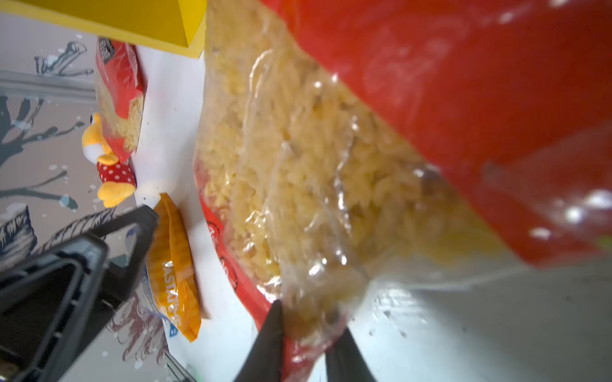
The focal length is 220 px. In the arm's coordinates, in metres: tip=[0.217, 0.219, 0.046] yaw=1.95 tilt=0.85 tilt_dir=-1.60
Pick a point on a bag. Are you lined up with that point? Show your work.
Bag: pixel (120, 93)
Spot straight below the gripper: (348, 277)
Offset right in the image ~ -0.413 m
Offset up in the image ~ 0.150 m
Image right, in the arm's axes = (cos(yaw), sin(yaw)) = (cos(1.95), sin(1.95)) = (-0.370, 0.929)
Image up, in the arm's axes = (-sin(yaw), cos(yaw)) = (-0.929, -0.370)
Move = offset right * image right + offset up * image up = -0.413 * (-0.370, 0.929) + 0.150 * (-0.929, -0.370) = (0.013, -0.439) m
Goal = tip + move = (0.217, 0.219) + (0.013, -0.439) = (0.230, -0.220) m
Length of the move = sqrt(0.013**2 + (-0.439)**2) = 0.439 m
Lined up (within 0.02 m)? 0.439 >= 0.02, so no
